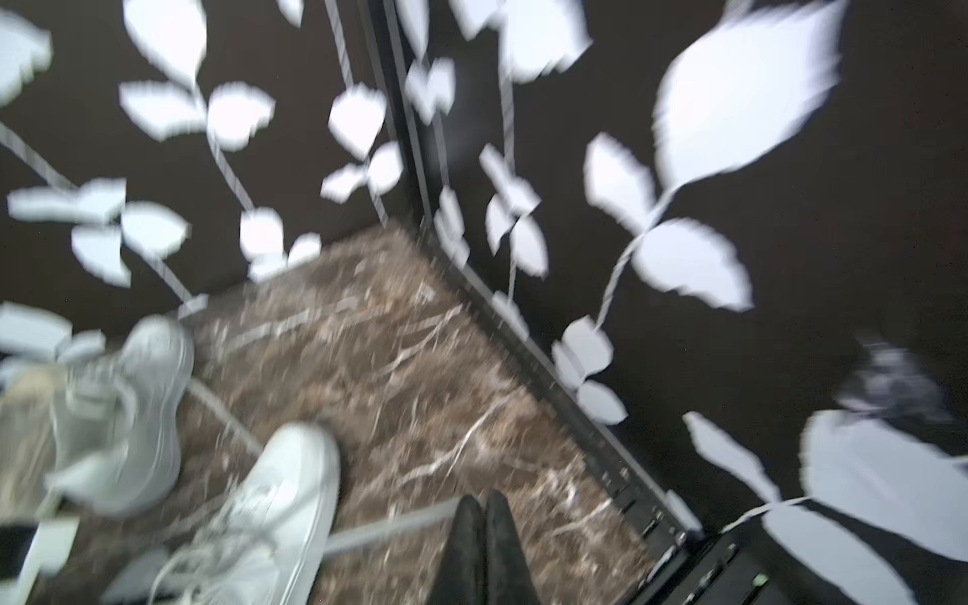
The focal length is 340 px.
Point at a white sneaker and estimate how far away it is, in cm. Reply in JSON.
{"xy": [250, 559], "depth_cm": 31.8}
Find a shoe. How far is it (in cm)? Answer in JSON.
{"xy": [116, 404], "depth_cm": 41.8}
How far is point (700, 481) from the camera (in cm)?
37.5
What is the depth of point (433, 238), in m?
0.755
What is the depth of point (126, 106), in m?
0.455
